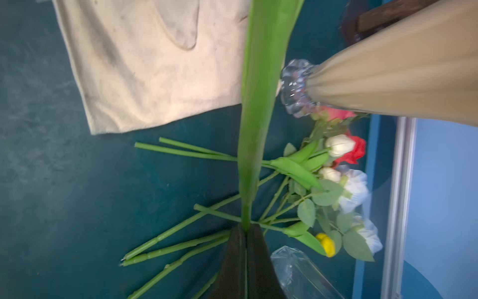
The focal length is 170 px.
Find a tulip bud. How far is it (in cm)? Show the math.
Pixel: (341, 144)
Endpoints: (336, 135), (344, 153)
Apparent size = √((344 - 336)² + (153 - 135)²) = 20 px
Physical size ≈ 3.2 cm
Distance from the camera = focal length × physical size / apparent size = 170 × 3.2 / 20 = 27.2 cm
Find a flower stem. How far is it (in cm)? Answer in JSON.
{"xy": [228, 200], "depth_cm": 22.6}
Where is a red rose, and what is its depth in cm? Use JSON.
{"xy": [357, 153], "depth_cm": 31.2}
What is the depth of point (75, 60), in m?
0.130
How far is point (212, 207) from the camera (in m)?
0.214
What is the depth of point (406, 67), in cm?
15.1
